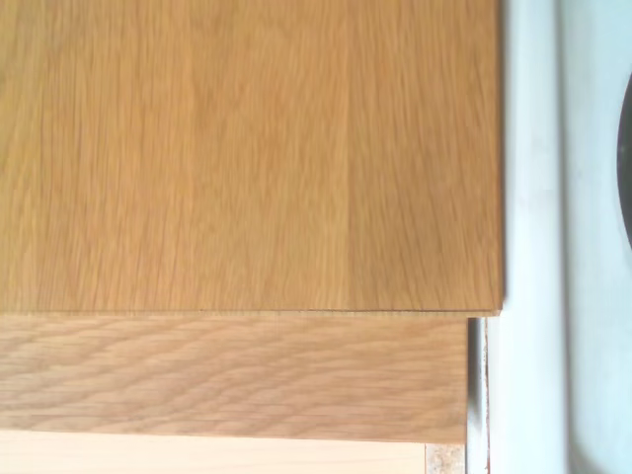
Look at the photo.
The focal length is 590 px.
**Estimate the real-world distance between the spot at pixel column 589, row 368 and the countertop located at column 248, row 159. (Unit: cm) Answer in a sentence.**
The segment joining the spot at pixel column 589, row 368 and the countertop located at column 248, row 159 has a length of 14.5 cm.

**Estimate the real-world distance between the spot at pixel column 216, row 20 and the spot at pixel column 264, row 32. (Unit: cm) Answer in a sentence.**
The segment joining the spot at pixel column 216, row 20 and the spot at pixel column 264, row 32 has a length of 1.8 cm.

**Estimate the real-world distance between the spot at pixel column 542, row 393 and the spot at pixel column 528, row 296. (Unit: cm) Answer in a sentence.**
The segment joining the spot at pixel column 542, row 393 and the spot at pixel column 528, row 296 has a length of 3.4 cm.

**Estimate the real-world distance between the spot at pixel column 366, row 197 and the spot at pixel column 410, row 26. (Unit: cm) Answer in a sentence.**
The segment joining the spot at pixel column 366, row 197 and the spot at pixel column 410, row 26 has a length of 6.5 cm.

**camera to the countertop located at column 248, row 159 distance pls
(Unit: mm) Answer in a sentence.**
The range from the camera to the countertop located at column 248, row 159 is 217 mm.

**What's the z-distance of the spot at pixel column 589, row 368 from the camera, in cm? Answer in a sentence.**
The spot at pixel column 589, row 368 sits 21.6 cm from the camera.

